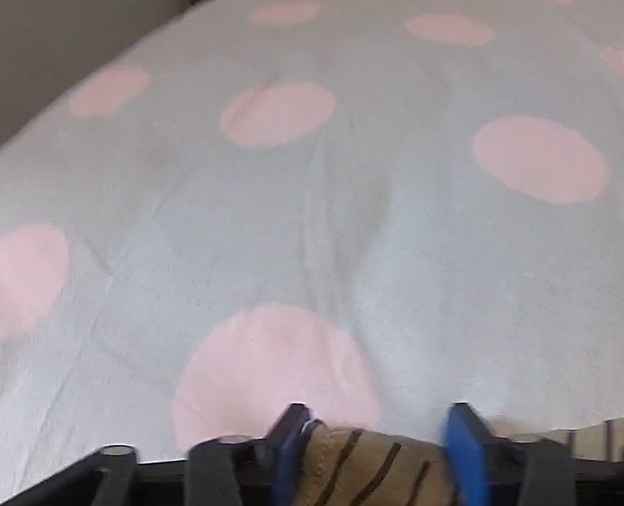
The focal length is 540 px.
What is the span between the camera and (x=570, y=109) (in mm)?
283

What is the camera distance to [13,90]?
104.5cm

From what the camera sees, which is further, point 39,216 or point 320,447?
point 39,216

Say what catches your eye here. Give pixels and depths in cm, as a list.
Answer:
- striped cloth [373, 479]: 13.0 cm

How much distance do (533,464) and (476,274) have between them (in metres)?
0.120

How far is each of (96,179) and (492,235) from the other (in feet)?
0.680

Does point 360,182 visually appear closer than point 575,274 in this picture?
No

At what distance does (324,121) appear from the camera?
29.0 cm

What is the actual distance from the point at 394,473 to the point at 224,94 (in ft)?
0.875

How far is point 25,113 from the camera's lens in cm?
110.1

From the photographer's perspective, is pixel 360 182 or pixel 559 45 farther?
pixel 559 45

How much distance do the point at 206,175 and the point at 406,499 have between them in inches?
7.41

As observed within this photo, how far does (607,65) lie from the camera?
330 millimetres

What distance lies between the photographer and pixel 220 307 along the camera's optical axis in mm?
200

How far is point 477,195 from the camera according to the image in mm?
231

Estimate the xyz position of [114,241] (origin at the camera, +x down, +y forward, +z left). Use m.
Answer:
(-0.006, 0.237, 0.092)

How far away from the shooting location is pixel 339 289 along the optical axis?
0.655 ft

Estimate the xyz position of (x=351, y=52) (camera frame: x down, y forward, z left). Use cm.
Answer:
(-14.2, 35.9, -2.5)
